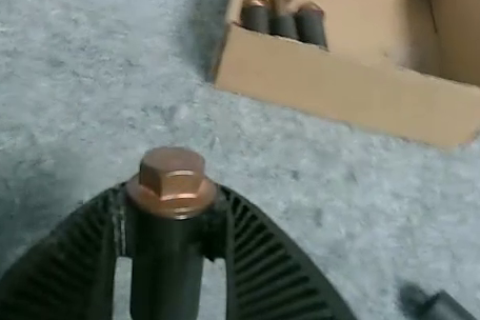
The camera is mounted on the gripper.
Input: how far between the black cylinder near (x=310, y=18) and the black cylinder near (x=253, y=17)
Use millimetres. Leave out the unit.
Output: 37
